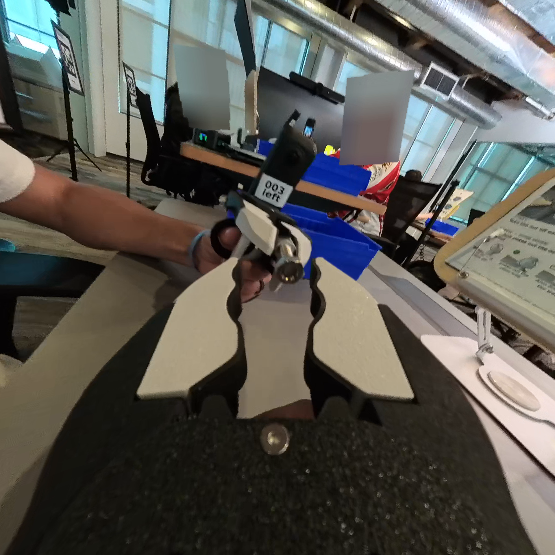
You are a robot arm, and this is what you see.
The point at [47, 337] is how far from the camera?
[1] 8.4 inches [2] 5.5 inches
1
Which one is deeper in the image, the point at [262, 406] or the point at [81, 470]?
[1] the point at [262, 406] [2] the point at [81, 470]
1
What distance separates the point at [262, 406] from the point at [47, 337]?
[1] 8.2 inches [2] 17.6 inches [3] 3.8 inches [4] 37.9 inches
1
Report the point-to-point distance between the point at [124, 400] and the point at [179, 341].
0.8 inches
